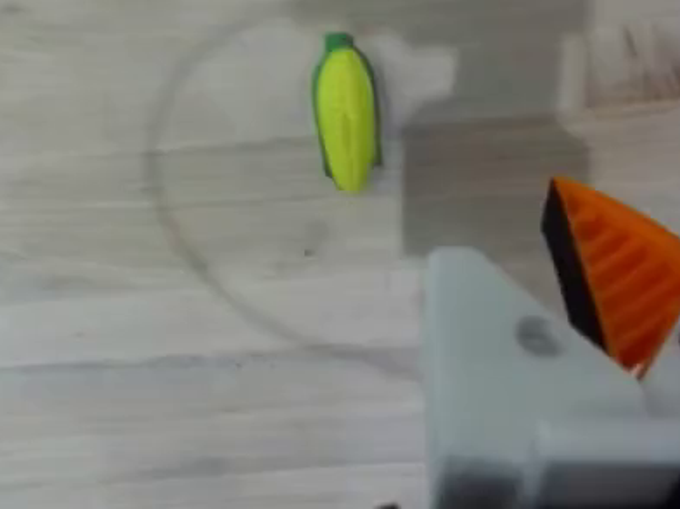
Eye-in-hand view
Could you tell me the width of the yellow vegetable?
It's about 3.8 centimetres across.

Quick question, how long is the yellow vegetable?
I'd say 9.0 centimetres.

